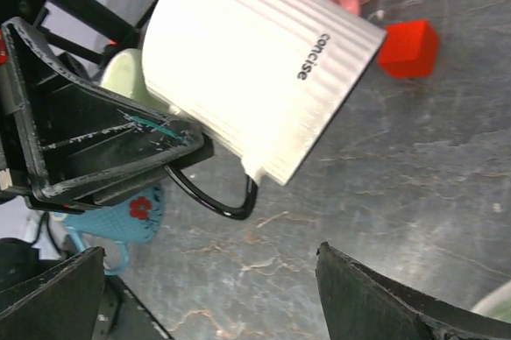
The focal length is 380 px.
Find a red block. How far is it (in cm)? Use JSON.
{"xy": [408, 53], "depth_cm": 22.8}
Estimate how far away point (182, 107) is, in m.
0.184
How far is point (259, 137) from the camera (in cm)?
16.2
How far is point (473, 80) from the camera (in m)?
0.224
